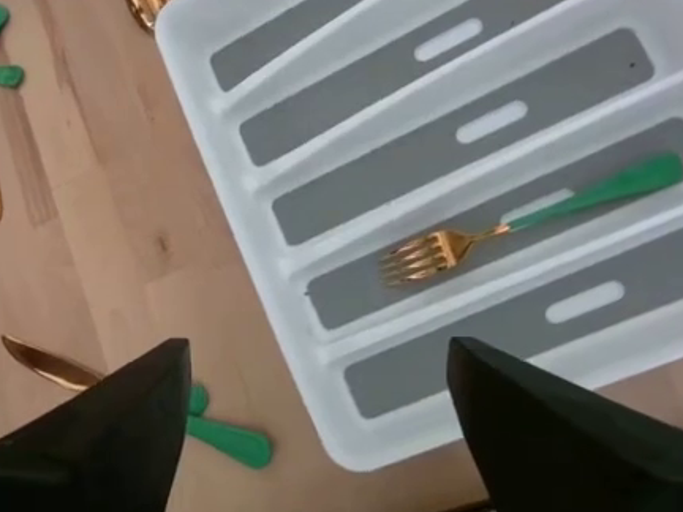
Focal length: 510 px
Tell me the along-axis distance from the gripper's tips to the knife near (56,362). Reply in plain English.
Only counting the approach direction, the knife near (56,362) is forward of the fingertip plane by 0.236 m.
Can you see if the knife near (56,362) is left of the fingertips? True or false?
true
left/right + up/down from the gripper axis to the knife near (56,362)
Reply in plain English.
In the tool frame, pointing the fingers straight at the knife near (56,362) calls for a shift of 0.171 m to the left and 0.144 m down.
